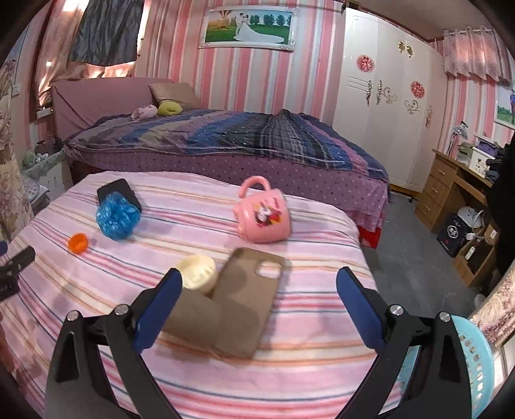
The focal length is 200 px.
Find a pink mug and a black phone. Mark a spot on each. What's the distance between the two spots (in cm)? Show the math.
Pink mug: pixel (261, 214), depth ≈ 27.3 cm
Black phone: pixel (120, 185), depth ≈ 37.0 cm
Offset in the image plane ≈ 32.3 cm
Depth offset = 37.0 − 27.3 = 9.7 cm
Straight-line distance = √(offset in the image plane² + depth offset²) = √(32.3² + 9.7²) = 33.7 cm
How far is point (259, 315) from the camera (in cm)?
19.7
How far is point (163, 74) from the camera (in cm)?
218.6
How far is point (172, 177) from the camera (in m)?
0.42
